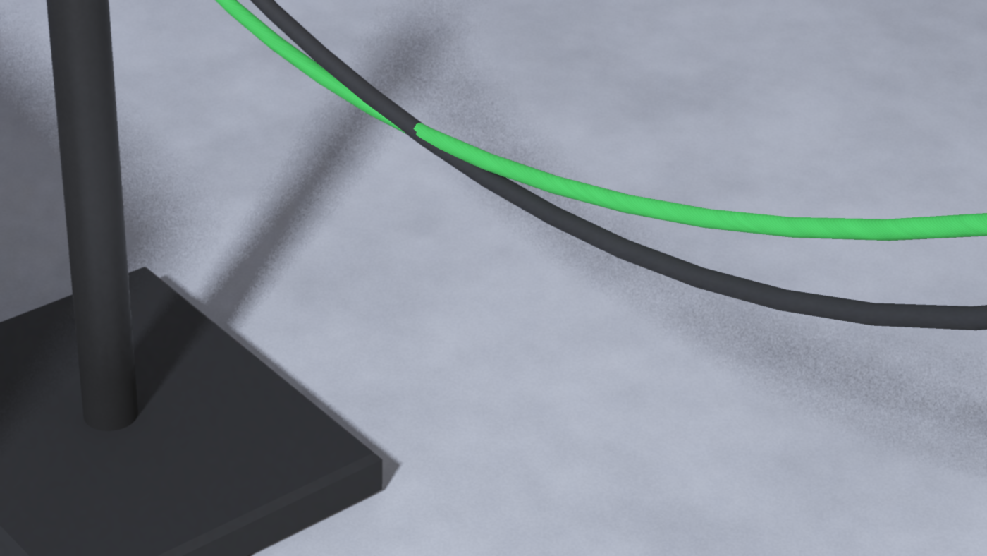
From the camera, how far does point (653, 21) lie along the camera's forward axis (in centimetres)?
86.1

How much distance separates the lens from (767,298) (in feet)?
1.176

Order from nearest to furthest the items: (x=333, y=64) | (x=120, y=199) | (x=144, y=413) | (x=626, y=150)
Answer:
(x=333, y=64)
(x=120, y=199)
(x=144, y=413)
(x=626, y=150)

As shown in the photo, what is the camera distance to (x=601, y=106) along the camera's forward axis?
0.798 metres

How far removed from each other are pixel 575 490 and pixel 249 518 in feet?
0.322

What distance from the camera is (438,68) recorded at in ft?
2.686

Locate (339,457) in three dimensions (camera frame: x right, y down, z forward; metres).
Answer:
(-0.044, 0.051, 0.589)

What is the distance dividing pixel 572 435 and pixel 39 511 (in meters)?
0.161

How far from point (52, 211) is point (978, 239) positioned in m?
0.324

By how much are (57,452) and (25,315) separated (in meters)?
0.070

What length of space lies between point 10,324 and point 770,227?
0.347m

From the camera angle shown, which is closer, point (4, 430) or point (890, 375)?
point (4, 430)

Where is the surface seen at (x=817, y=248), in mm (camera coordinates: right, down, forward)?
(112, -10, 719)

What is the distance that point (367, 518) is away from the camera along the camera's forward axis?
59.0 centimetres

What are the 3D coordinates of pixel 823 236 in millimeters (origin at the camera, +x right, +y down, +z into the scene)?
(55, -7, 343)

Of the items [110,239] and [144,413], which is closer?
[110,239]

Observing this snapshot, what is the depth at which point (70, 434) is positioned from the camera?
59.3cm

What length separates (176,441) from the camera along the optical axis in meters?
0.592

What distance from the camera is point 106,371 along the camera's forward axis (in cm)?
58.4

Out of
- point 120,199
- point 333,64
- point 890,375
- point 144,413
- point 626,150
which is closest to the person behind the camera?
point 333,64

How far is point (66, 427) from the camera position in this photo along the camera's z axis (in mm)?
596

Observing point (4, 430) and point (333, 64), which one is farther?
point (4, 430)

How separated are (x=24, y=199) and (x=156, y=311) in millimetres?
107
